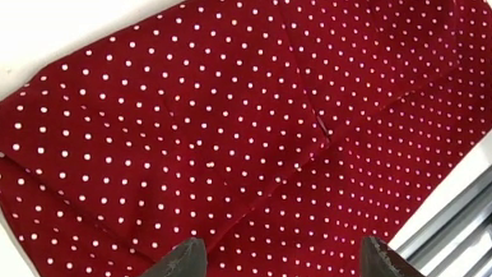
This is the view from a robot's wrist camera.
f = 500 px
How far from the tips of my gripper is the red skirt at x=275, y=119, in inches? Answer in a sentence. Measured from the fingertips, the red skirt at x=275, y=119 is 9.0 inches away.
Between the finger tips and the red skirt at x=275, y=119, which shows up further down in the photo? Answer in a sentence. The finger tips are further down in the photo.
